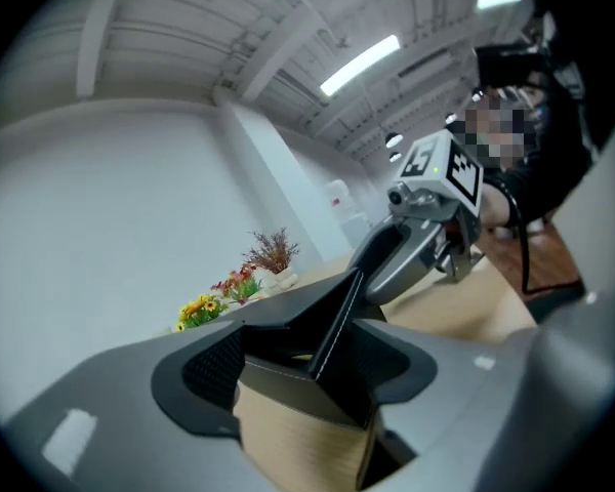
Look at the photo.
Operator: Which is further off, the spot at column 240, row 197 or the spot at column 377, row 118?
Robot: The spot at column 377, row 118
Operator: Which is further off, the spot at column 173, row 179 or the spot at column 221, row 179?
Robot: The spot at column 221, row 179
Operator: Which is further off, the spot at column 272, row 205 or the spot at column 361, row 128?
Robot: The spot at column 361, row 128
Operator: The spot at column 382, row 152 — depth? Answer in meters.
Robot: 3.9 metres
Operator: The spot at column 361, row 128 is how far from the spot at column 221, row 179? Answer in meters.
Robot: 4.1 metres
Operator: Estimate the distance that separates the spot at column 240, row 197 and the spot at column 173, row 179. Answer in meters.
Robot: 0.5 metres
